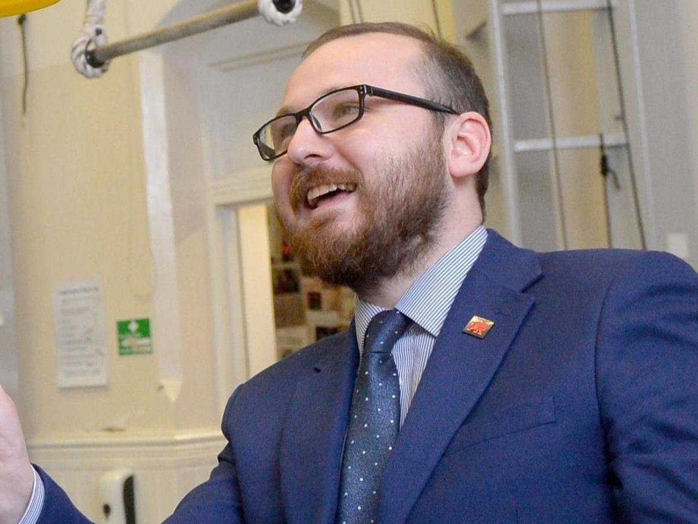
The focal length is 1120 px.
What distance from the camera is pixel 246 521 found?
154 centimetres

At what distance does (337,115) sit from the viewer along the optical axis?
148 cm

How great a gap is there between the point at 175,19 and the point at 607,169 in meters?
2.43

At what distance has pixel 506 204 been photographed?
11.5 ft

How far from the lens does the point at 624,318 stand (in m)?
1.29

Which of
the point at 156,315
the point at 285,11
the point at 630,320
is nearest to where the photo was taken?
the point at 630,320

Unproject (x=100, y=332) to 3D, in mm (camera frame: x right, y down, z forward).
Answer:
(-1159, 329, 5203)

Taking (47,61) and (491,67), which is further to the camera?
(47,61)

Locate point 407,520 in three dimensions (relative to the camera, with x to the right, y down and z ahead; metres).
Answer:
(0.07, 0.29, 1.27)

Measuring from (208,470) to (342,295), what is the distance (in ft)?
4.84

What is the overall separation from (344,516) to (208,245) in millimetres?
4062

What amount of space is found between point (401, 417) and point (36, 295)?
14.0 ft

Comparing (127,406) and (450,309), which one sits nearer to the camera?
(450,309)

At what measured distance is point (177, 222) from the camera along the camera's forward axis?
5169 mm

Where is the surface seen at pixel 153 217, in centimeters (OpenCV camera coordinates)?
(-89, -20, 508)

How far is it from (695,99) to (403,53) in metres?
2.17

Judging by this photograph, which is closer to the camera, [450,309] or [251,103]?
[450,309]

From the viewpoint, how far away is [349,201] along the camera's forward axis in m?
1.47

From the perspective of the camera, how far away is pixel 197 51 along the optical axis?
17.5 feet

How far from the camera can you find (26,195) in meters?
5.34

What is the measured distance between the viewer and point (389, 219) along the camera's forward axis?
1460mm

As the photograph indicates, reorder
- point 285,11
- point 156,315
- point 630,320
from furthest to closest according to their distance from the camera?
1. point 156,315
2. point 285,11
3. point 630,320

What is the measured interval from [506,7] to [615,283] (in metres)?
2.41
